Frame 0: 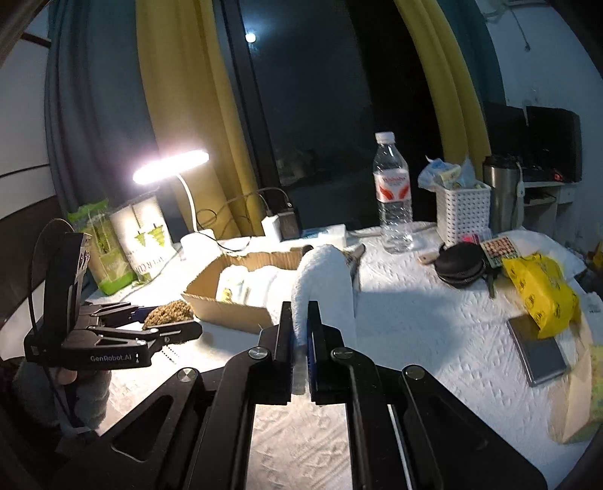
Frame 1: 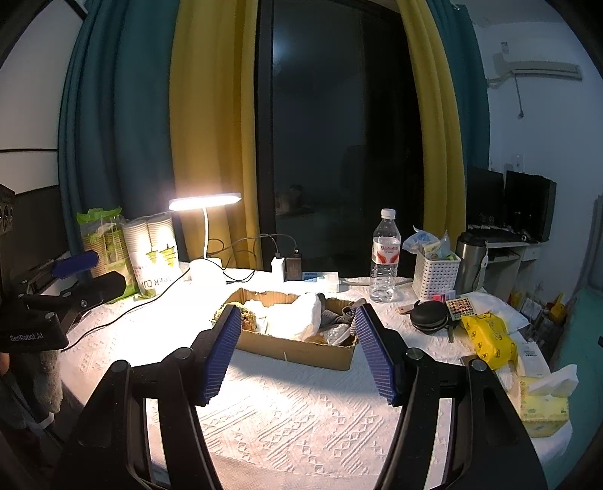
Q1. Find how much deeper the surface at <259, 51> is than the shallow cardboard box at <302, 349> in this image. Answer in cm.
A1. By about 36.7 centimetres.

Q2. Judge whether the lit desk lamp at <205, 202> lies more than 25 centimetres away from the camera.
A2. Yes.

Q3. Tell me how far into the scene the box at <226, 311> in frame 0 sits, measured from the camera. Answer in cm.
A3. About 29.8 centimetres.

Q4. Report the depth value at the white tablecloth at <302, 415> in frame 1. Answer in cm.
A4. 27.1 centimetres or so.

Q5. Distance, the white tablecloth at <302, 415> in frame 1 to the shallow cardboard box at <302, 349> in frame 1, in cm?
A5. About 10.9 centimetres apart.

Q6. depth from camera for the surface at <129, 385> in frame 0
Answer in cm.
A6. 23.1 centimetres from the camera.

